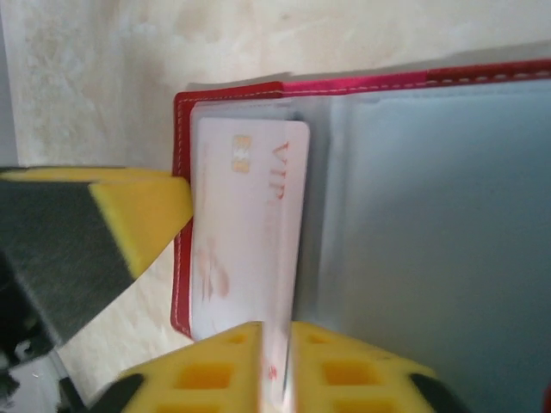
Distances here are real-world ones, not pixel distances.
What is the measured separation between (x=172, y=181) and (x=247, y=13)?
6.4 cm

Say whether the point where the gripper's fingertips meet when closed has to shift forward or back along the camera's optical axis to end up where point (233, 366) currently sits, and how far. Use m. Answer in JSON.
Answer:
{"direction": "back", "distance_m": 0.025}

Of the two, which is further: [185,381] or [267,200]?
[267,200]

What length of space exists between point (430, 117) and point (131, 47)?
0.16m

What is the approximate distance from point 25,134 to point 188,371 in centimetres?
43.2

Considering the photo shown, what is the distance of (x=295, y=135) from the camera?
0.09m

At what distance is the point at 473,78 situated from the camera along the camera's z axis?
0.07 meters

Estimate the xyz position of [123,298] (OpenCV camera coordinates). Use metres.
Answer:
(-0.102, 0.059, 0.225)

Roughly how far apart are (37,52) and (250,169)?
0.32m

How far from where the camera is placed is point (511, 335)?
0.220 feet

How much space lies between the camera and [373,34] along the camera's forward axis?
0.08 meters

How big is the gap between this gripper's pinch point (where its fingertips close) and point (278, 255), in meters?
0.02

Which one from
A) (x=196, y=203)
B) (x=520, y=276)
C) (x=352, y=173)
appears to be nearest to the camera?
(x=520, y=276)

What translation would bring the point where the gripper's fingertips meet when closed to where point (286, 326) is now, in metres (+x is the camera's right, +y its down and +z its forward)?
(0.003, 0.000, 0.010)

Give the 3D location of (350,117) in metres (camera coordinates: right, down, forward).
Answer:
(0.019, -0.024, 0.087)

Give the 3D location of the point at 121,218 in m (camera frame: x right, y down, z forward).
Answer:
(-0.051, 0.003, 0.111)

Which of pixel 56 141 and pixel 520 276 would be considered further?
pixel 56 141

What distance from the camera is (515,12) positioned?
0.06 metres

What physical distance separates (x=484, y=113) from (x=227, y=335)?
7.4cm

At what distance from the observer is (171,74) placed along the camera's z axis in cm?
14.7

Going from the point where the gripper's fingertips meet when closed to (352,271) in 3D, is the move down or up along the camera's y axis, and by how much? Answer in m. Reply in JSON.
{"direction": "up", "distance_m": 0.018}

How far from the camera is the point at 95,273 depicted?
111 mm

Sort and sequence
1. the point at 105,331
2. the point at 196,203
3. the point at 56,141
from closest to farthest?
the point at 196,203, the point at 105,331, the point at 56,141

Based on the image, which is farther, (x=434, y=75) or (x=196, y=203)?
(x=196, y=203)

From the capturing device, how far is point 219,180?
11.5 cm

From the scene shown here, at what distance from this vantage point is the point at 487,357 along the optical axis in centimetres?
7.1

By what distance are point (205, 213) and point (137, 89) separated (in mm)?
92
